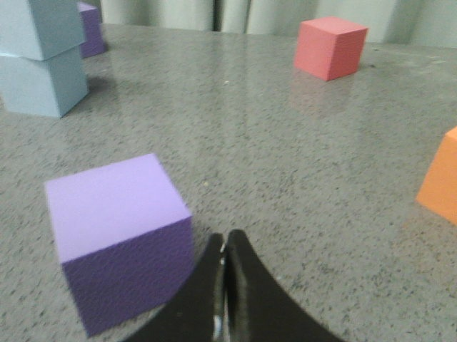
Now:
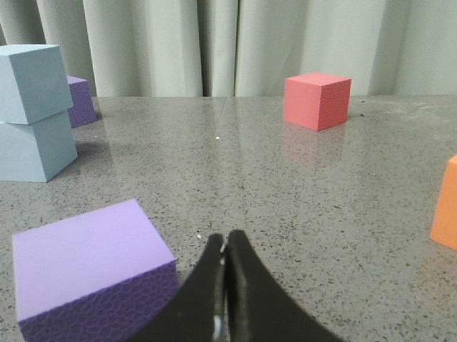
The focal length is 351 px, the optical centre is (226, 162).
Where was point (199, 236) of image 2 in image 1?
[206, 183]
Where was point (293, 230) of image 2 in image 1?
[292, 184]
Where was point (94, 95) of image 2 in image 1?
[102, 22]
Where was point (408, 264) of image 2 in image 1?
[391, 223]
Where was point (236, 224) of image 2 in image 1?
[241, 175]
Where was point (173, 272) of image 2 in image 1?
[188, 225]
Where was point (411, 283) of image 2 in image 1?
[391, 241]
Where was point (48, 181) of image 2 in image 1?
[62, 117]
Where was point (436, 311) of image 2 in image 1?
[409, 267]
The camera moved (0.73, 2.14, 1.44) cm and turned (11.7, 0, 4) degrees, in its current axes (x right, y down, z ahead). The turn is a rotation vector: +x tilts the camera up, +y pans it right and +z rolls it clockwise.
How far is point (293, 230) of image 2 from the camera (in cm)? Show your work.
In image 1: (292, 184)
Lens distortion: small
Corrected for the turn = (292, 184) rotated by (-11.7, 0, -4) degrees = (298, 253)
Disparity in y = 253 - 230 = 23 px
Pixels from centre = 253 - 162 = 91 px
Depth = (focal length × move down - pixels from centre × move ahead) / disparity = (351 × 2.14 - 91 × 1.44) / 23 = (751.14 - 131.04) / 23 = 620.1 / 23 = 27.0 cm
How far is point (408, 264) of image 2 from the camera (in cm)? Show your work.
In image 1: (391, 223)
Lens distortion: small
Corrected for the turn = (391, 223) rotated by (-11.7, 0, -4) degrees = (407, 288)
Disparity in y = 288 - 264 = 24 px
Pixels from centre = 288 - 162 = 126 px
Depth = (focal length × move down - pixels from centre × move ahead) / disparity = (351 × 2.14 - 126 × 1.44) / 24 = (751.14 - 181.44) / 24 = 569.7 / 24 = 23.7 cm
